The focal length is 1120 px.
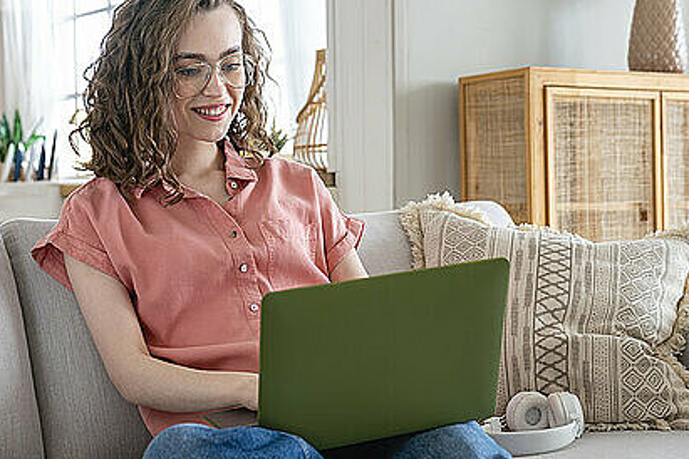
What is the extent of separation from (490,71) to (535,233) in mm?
1687

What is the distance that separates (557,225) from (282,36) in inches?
50.5

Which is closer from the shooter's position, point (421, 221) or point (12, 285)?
point (12, 285)

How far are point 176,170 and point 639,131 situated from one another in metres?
2.01

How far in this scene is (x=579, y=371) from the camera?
6.12 feet

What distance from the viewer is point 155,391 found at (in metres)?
1.49

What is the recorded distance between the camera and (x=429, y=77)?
347 centimetres

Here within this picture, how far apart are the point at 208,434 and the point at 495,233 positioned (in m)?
0.89

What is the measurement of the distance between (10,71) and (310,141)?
235 cm

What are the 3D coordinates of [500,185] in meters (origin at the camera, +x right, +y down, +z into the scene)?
(0.46, -0.13, 3.30)

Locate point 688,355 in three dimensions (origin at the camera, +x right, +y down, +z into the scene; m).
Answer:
(0.59, 0.22, 1.95)

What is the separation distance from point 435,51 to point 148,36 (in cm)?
190

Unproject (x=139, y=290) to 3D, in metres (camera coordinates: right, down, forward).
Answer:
(-0.29, 0.09, 1.57)

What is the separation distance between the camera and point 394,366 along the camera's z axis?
1.24m

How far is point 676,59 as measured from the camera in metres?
3.49

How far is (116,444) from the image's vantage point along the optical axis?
63.8 inches

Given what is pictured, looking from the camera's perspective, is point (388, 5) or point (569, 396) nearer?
point (569, 396)

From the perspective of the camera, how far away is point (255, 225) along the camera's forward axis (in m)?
1.69

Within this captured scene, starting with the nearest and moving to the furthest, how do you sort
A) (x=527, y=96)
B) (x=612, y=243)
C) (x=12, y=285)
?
(x=12, y=285), (x=612, y=243), (x=527, y=96)

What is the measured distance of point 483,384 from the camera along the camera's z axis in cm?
133

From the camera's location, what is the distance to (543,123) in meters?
3.16

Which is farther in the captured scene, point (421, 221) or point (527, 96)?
point (527, 96)

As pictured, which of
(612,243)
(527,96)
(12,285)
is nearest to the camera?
(12,285)
